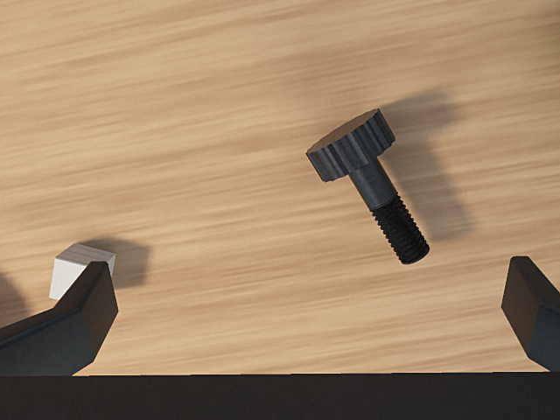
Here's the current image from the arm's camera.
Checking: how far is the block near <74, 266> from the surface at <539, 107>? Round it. 30 centimetres
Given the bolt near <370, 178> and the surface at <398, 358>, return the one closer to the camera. The bolt near <370, 178>
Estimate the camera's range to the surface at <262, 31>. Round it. 31 centimetres
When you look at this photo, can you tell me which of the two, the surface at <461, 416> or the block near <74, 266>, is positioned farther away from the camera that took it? The block near <74, 266>
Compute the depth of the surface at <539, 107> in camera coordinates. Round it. 31 centimetres
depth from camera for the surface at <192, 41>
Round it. 32 centimetres
